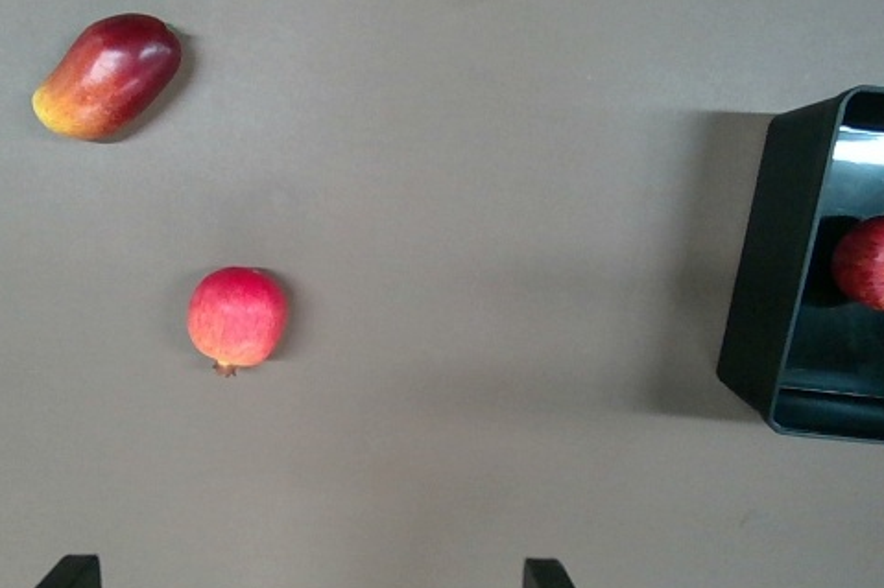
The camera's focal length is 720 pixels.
Prompt: Before I do anything, I need to know how wide the pomegranate located at (237, 312) is. Answer in centimetres. Tell me briefly.
Response: 7.8 cm or so.

Prompt: What is the depth value of the box, in centimetres? Answer in a sentence.
Response: Its depth is about 60.6 cm.

Prompt: What's the as-the-crow-flies distance from the box located at (827, 367) to the pomegranate located at (237, 312), in centimetres? Tell me briefly.
Response: roughly 49.9 cm

